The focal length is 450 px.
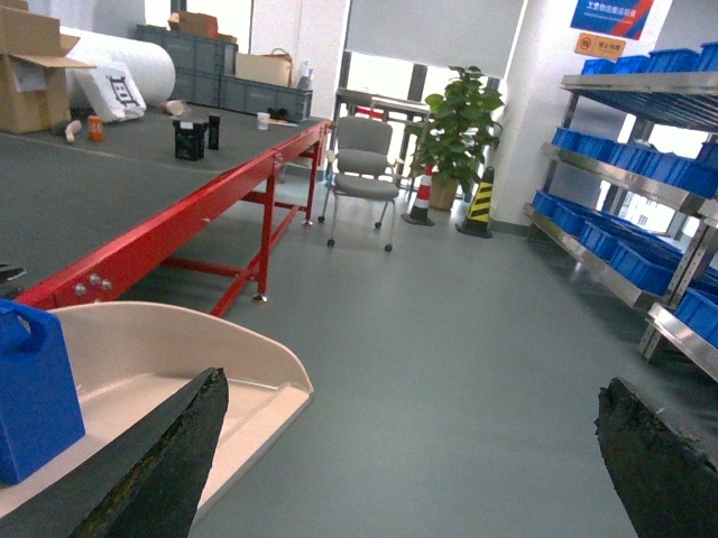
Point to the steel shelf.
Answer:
[614, 275]

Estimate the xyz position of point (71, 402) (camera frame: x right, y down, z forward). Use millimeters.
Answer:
(-177, 74, 266)

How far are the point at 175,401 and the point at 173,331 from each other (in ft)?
0.896

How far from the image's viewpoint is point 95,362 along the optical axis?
0.313 meters

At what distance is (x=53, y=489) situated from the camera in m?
0.063

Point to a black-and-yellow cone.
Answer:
(481,202)

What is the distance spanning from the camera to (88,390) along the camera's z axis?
307 mm

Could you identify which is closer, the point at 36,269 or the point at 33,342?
the point at 33,342

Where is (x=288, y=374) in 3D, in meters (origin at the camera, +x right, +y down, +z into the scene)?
(-0.057, 0.070, 0.328)

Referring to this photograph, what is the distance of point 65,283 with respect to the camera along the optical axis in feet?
2.482

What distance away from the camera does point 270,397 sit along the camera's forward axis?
316mm

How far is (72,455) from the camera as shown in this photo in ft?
0.866

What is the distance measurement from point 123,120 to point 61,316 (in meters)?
2.105

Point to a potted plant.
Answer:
(454, 124)

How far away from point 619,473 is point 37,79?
2036 mm

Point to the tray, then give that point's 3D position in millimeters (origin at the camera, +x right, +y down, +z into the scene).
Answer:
(169,359), at (-147, 60, 334)

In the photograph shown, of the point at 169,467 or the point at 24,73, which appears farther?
the point at 24,73

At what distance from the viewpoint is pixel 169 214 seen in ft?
3.608

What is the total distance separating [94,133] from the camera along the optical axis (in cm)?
160.6

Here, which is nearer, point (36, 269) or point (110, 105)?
point (36, 269)

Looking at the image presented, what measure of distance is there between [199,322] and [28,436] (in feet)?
0.402

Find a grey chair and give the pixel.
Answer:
(361, 168)
